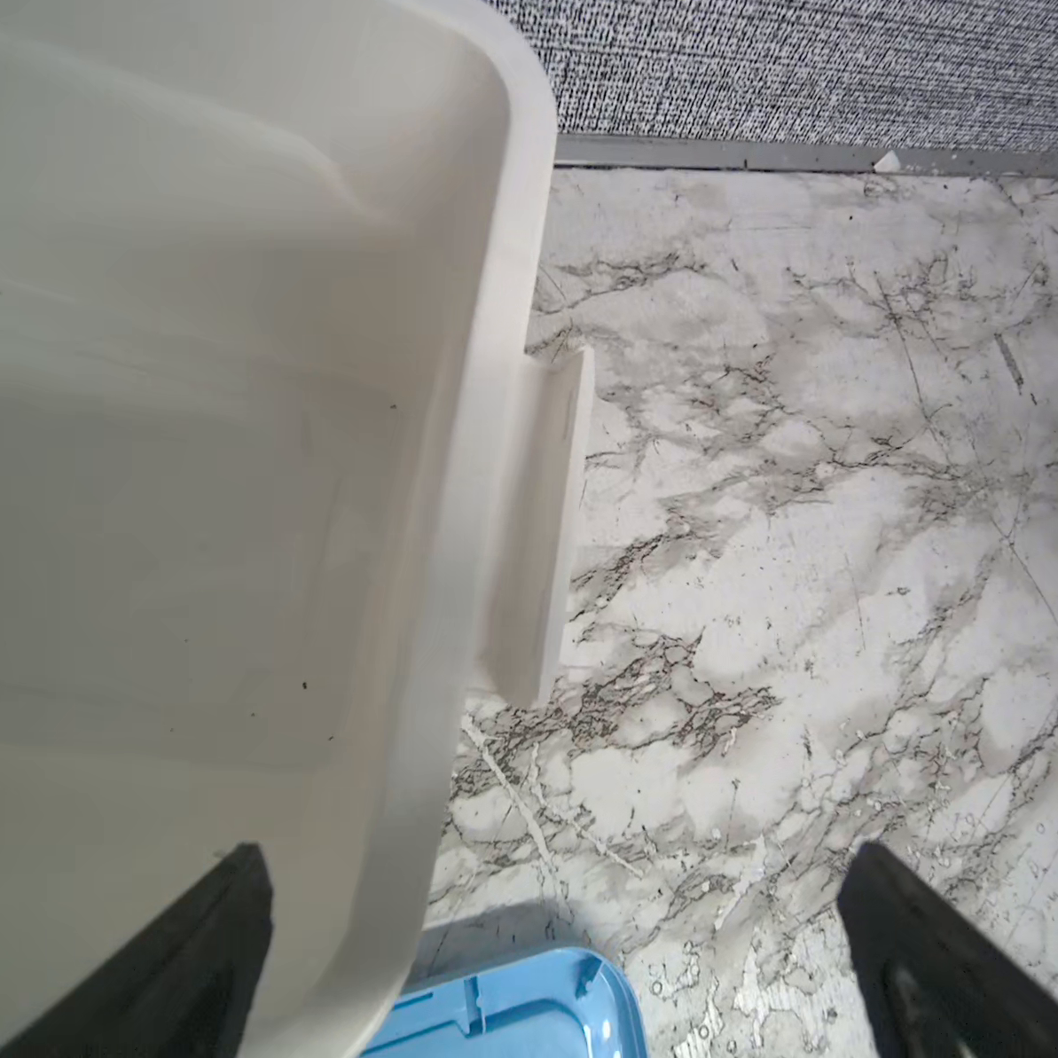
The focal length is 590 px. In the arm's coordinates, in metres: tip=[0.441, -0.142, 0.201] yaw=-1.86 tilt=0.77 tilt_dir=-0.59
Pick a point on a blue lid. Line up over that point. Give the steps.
Blue lid: pixel (550, 1004)
Spot straight below the gripper: (434, 771)
Error right in the picture ≈ 0.053 m
Error up in the picture ≈ -0.092 m
Picture right, in the arm's axes = (cos(yaw), sin(yaw)) = (cos(-1.86), sin(-1.86)) = (-0.285, -0.958)
Picture up, in the arm's axes = (-sin(yaw), cos(yaw)) = (0.958, -0.285)
Move = error right × picture right + error up × picture up = 0.053 × (-0.285, -0.958) + (-0.092) × (0.958, -0.285) = (-0.103, -0.025) m
Target = tip + move = (0.441, -0.142) + (-0.103, -0.025) = (0.338, -0.167) m
Distance to move = √((-0.103)² + (-0.025)²) = 0.106 m
Lined up before the move (within 0.02 m)? 0.106 ≥ 0.02, so no
